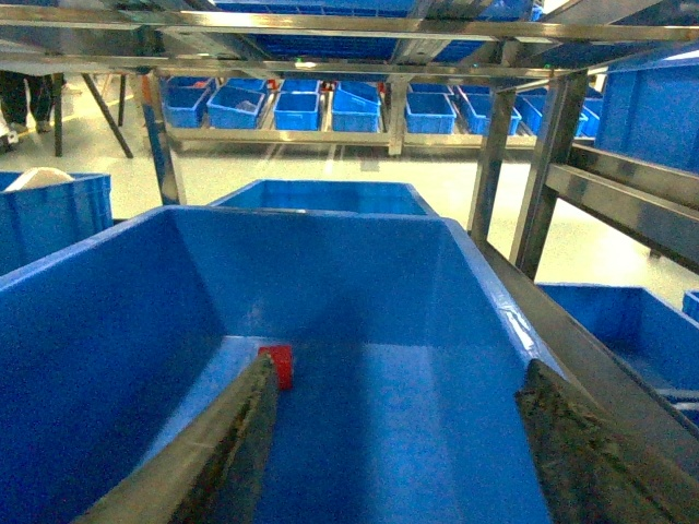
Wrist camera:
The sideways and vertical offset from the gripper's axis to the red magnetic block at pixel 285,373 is 3.5 in to the left and 10.0 in down.
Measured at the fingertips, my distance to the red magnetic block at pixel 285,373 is 15.0 in.
